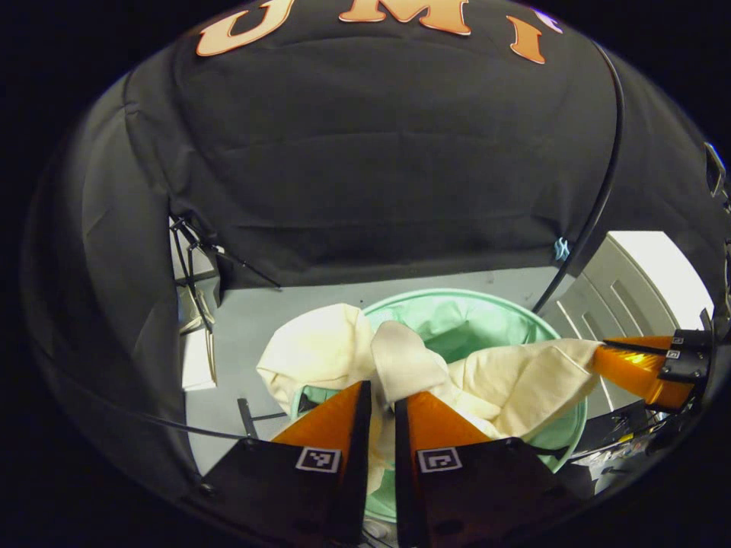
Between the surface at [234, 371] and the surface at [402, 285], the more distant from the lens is the surface at [402, 285].
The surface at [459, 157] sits 59 cm from the camera.
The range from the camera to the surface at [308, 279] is 96 cm.
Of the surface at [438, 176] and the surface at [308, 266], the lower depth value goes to the surface at [438, 176].
